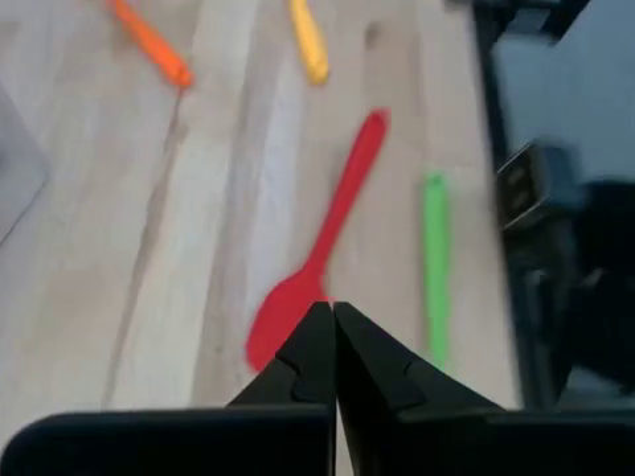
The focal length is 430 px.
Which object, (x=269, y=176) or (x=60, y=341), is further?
(x=269, y=176)

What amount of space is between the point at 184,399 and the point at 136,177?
0.476 ft

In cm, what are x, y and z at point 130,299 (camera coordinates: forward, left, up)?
(23.7, 10.7, -3.5)

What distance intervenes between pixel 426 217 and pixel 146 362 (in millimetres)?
188

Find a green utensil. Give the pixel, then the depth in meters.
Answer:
(433,258), 0.264 meters

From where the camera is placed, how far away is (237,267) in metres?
0.252

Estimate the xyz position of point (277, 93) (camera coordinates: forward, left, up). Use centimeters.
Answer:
(31.7, 3.0, 10.7)

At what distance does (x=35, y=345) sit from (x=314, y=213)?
17.7 cm

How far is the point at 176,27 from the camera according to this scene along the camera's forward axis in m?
0.336

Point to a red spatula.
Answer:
(318, 245)

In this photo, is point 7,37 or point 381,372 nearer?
point 381,372

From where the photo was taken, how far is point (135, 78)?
31.0cm

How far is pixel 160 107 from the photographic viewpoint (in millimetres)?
301

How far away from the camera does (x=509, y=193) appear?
0.901 ft

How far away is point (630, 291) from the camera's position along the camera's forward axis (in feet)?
0.862

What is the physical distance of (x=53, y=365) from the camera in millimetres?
217

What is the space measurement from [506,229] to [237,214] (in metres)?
0.169

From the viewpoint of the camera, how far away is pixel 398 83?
333 mm

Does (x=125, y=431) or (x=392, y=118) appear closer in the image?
(x=125, y=431)
